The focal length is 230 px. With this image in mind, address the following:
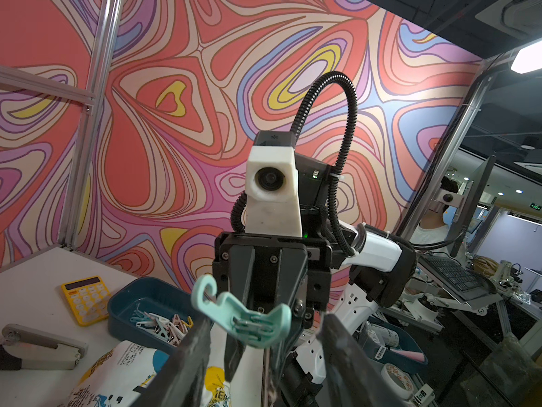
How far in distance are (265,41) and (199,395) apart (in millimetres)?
725

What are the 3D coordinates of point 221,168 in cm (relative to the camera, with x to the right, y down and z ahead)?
(-15.5, -10.3, 69.9)

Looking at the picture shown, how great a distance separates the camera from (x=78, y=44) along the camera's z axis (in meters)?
0.579

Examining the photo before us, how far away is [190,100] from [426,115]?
69.1cm

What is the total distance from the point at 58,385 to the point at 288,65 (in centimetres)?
83.5

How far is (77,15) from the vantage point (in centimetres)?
55.3

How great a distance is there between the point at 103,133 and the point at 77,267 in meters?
0.389

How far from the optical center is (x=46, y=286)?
0.572 meters

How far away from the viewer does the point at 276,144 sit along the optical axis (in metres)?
0.169

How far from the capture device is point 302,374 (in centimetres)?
46.2

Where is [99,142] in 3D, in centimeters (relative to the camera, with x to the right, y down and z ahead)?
(-54.2, -17.9, 70.2)

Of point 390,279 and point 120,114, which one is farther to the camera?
point 120,114

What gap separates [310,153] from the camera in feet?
2.248

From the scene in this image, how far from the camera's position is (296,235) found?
0.203m

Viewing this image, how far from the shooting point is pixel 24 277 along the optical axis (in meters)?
0.568

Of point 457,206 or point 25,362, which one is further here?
point 457,206

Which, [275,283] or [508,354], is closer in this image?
[275,283]
